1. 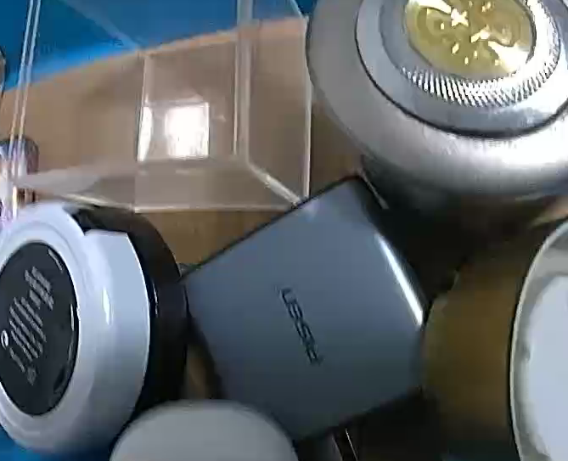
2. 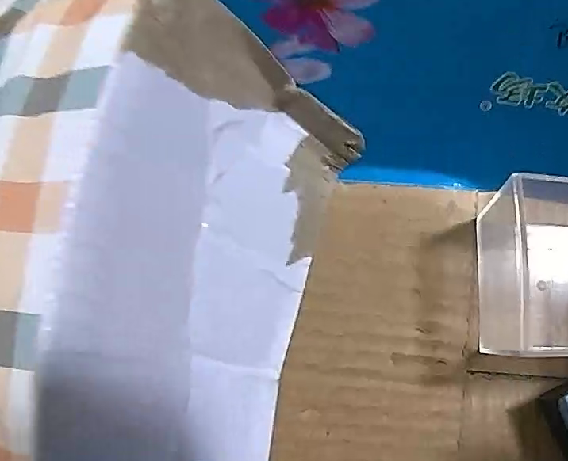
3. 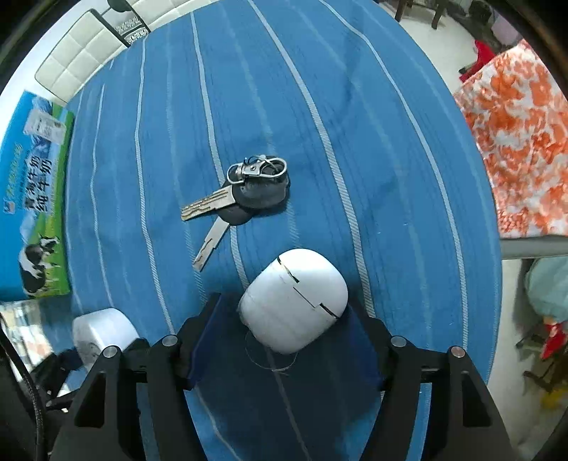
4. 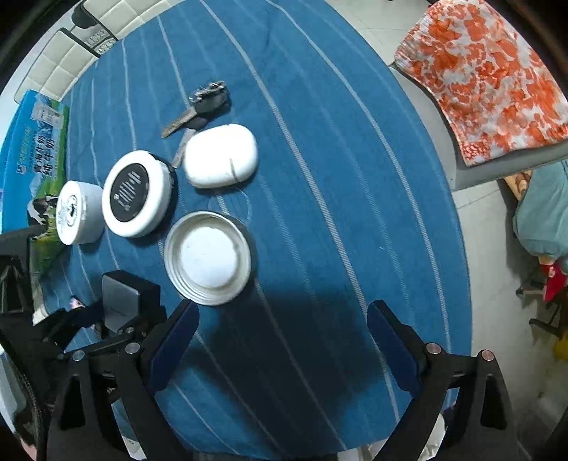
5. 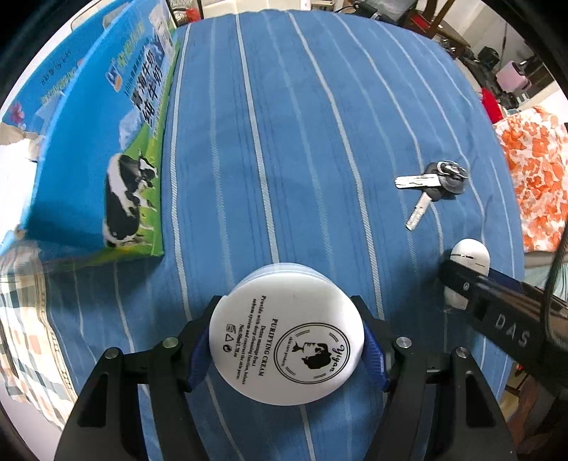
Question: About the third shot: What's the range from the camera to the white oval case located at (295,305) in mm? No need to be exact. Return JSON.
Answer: {"result_mm": 98}

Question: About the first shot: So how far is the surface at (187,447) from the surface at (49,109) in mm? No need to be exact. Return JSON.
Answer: {"result_mm": 157}

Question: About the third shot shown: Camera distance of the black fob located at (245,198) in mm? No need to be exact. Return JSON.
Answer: {"result_mm": 114}

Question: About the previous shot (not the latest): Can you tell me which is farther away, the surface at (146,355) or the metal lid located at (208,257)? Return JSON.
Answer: {"result": "metal lid located at (208,257)"}

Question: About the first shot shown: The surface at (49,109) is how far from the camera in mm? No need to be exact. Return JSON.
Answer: {"result_mm": 198}

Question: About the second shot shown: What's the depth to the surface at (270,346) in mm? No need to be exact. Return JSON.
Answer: {"result_mm": 196}

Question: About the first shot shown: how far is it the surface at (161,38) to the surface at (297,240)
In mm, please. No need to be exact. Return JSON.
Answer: {"result_mm": 110}

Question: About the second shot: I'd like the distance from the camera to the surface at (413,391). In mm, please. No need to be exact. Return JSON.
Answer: {"result_mm": 190}

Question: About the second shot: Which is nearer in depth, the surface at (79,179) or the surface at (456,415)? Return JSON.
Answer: {"result": "surface at (79,179)"}

